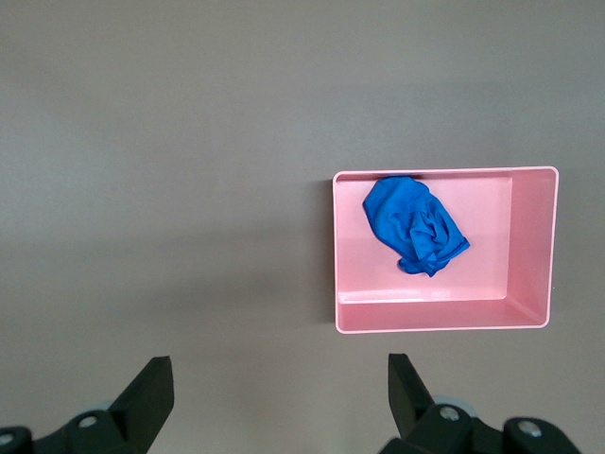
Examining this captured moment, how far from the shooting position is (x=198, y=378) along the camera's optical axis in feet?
2.184

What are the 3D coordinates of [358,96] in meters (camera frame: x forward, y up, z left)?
(0.594, 0.214, -0.088)

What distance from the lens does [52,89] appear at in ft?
1.956

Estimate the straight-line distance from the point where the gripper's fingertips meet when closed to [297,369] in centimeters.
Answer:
53.4

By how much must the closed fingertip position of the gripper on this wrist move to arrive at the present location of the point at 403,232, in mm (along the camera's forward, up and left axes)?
(429, 54, -170)

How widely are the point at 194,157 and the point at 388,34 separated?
0.372 m

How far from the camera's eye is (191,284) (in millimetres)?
640

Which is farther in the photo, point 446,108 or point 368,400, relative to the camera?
point 368,400

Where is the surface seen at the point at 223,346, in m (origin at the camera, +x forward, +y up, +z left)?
(0.656, -0.212, 0.146)

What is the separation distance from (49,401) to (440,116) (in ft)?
2.836

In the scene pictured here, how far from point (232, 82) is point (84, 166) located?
28.7 cm

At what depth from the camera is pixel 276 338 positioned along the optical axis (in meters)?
0.653

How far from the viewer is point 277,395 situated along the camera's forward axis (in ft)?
2.196

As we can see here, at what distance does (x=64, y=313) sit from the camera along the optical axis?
2.132 ft

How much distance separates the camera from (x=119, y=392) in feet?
2.202

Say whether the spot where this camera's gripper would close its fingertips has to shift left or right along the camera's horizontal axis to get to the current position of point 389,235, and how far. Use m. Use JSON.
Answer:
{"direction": "right", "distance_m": 0.150}

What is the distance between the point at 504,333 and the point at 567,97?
1.346 ft

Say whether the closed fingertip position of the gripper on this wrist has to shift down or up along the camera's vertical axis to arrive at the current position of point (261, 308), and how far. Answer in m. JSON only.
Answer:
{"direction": "down", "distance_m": 0.082}

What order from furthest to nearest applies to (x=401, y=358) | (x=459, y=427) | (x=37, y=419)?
(x=37, y=419)
(x=401, y=358)
(x=459, y=427)

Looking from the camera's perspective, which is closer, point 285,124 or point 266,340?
point 285,124

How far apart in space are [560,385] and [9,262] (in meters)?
1.010

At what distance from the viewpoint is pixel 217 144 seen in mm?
606

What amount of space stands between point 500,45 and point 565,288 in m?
0.425

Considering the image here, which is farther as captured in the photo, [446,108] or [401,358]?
[446,108]

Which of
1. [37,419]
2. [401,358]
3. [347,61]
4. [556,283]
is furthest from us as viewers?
[37,419]

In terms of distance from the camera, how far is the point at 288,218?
2.043ft

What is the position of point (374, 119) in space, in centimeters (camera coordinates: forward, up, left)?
(59.8, 17.8, -11.5)
